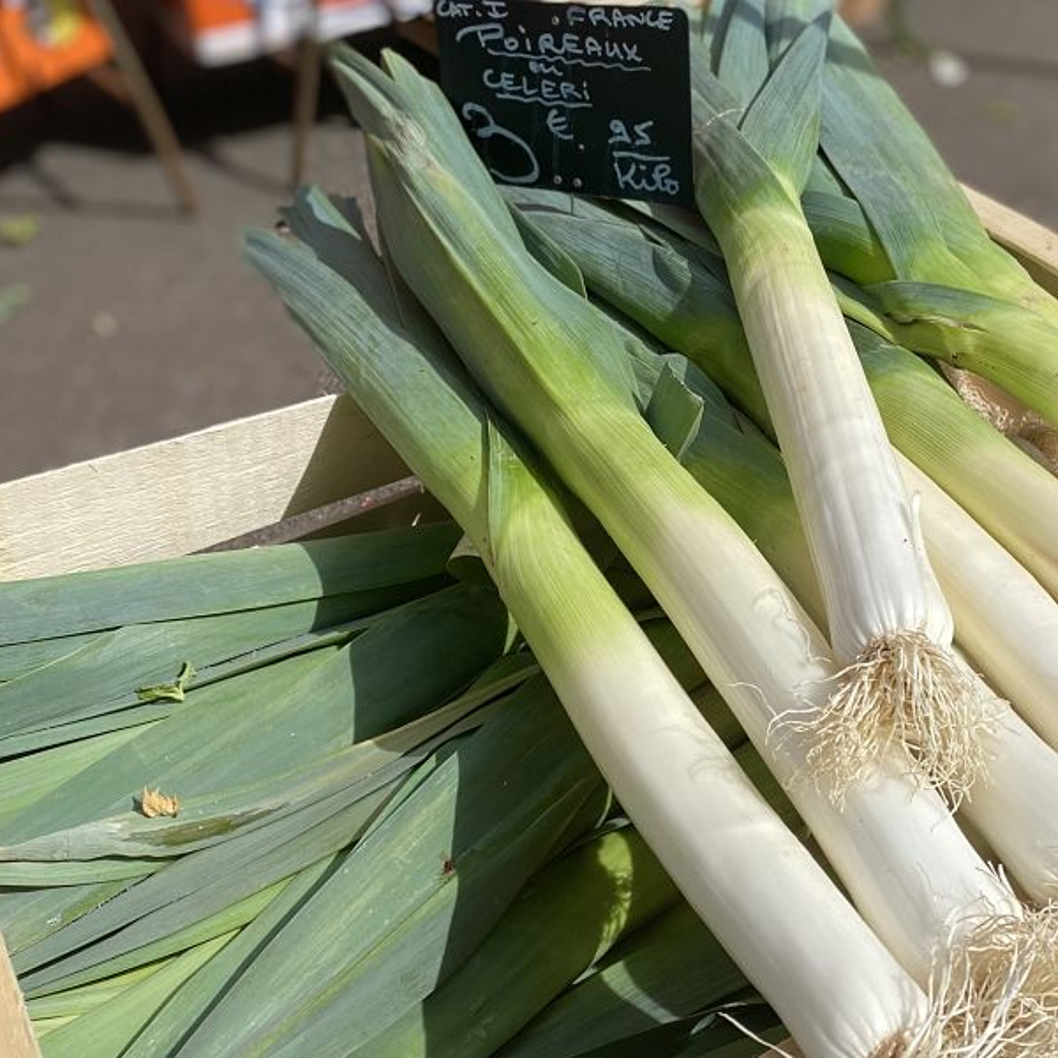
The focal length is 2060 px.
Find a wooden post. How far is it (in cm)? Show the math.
Position in the image: (304, 99)
Endpoints: (297, 186), (312, 14)
Apparent size = √((312 - 297)² + (186 - 14)²) = 173 px
Actual size ≈ 25.0 cm
Distance from the camera = focal length · actual size / apparent size = 2060 · 25.0 / 173 = 297.7 cm
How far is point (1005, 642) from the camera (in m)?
1.439
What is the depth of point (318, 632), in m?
1.606
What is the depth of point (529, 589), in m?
1.485
